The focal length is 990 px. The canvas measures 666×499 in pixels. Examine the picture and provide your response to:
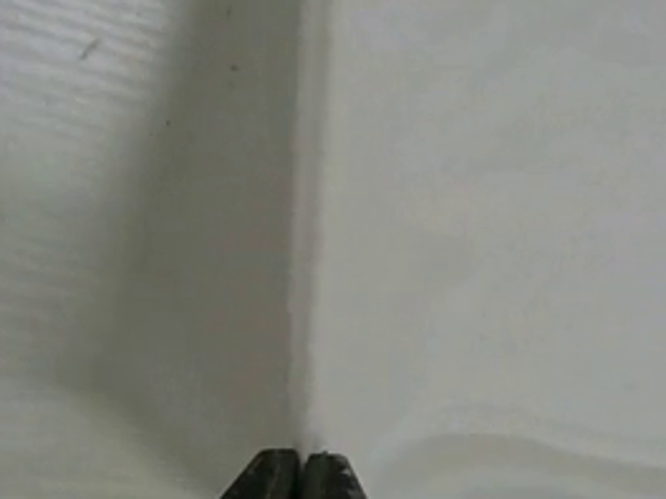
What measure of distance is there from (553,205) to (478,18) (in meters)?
0.051

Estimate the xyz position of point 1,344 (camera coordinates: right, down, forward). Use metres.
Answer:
(-0.060, 0.017, 0.177)

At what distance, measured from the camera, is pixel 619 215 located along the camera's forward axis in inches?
10.47

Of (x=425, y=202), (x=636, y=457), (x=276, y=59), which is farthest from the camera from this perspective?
(x=636, y=457)

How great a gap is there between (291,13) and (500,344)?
0.315 ft

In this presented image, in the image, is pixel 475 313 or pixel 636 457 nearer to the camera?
pixel 475 313

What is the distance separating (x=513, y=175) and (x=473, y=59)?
0.030m

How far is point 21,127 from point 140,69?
25 millimetres

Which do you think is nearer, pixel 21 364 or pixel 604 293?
pixel 21 364

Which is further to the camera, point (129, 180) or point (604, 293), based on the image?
point (604, 293)

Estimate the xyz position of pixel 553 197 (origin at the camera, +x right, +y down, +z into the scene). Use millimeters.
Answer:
(56, -13, 252)

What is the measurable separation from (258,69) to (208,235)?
35 mm

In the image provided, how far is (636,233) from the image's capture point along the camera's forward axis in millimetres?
270

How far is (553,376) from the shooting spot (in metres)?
0.258

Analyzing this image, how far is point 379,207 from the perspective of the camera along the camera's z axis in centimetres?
22.1

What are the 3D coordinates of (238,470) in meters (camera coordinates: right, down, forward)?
(-0.020, 0.047, 0.206)

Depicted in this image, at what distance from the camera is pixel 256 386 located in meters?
0.207

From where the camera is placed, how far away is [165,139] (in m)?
0.192

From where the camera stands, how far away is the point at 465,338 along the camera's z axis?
0.239m

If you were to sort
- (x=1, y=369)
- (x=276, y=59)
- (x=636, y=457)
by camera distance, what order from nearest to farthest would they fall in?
(x=1, y=369), (x=276, y=59), (x=636, y=457)

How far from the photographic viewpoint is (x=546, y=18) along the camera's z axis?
0.245 meters

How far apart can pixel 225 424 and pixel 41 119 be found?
7.1 centimetres

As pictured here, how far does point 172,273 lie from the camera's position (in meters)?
0.195
